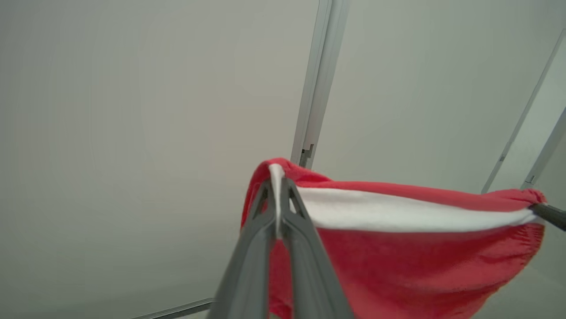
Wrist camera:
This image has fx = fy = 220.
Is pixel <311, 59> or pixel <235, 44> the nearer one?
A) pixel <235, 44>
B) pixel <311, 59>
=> A) pixel <235, 44>
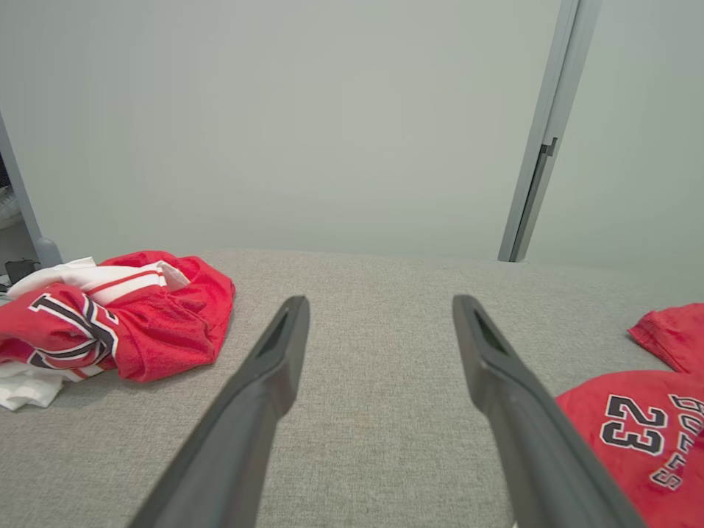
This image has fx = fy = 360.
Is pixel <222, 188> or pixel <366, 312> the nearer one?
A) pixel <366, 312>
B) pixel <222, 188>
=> A) pixel <366, 312>
